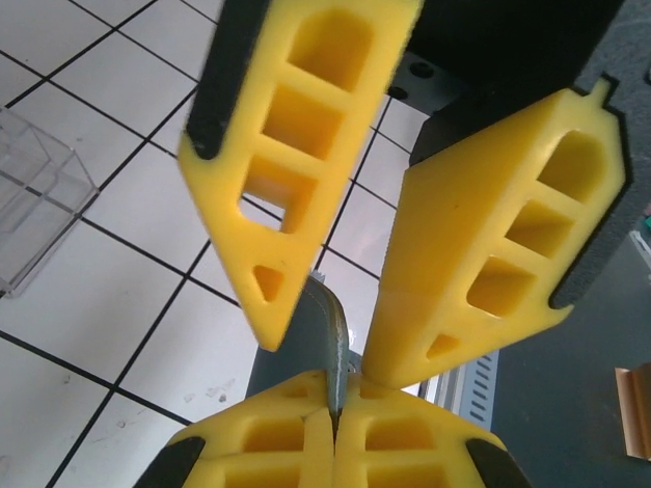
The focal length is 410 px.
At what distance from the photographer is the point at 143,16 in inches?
17.67

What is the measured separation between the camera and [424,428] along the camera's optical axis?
0.223 ft

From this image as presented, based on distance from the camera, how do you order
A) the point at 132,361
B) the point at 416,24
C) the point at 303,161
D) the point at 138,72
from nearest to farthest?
the point at 303,161
the point at 416,24
the point at 132,361
the point at 138,72

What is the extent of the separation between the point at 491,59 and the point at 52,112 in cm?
38.9

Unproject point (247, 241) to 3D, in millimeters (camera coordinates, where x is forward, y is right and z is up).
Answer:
(66, -13, 0)

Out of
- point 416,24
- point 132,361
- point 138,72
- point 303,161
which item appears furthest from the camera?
point 138,72

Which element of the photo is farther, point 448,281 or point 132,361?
point 132,361

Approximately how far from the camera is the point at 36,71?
1.205 ft

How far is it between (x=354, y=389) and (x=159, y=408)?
0.872 ft

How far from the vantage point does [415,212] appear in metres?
0.100

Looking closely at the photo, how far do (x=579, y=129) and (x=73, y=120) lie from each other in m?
0.407

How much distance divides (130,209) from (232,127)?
1.077ft

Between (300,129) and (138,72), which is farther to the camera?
(138,72)

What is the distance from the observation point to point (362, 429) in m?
0.067

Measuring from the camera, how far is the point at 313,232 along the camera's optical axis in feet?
0.220

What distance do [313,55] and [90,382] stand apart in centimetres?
30.1

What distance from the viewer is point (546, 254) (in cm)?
7.5

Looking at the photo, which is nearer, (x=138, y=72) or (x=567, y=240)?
(x=567, y=240)

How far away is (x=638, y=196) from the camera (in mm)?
72

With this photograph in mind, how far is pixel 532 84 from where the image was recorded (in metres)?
0.076

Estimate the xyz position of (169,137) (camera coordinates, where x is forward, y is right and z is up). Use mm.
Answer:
(398, -151, 103)

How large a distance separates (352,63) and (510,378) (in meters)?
0.470

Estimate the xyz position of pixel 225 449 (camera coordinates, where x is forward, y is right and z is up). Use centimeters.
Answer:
(6.1, -1.5, -3.1)
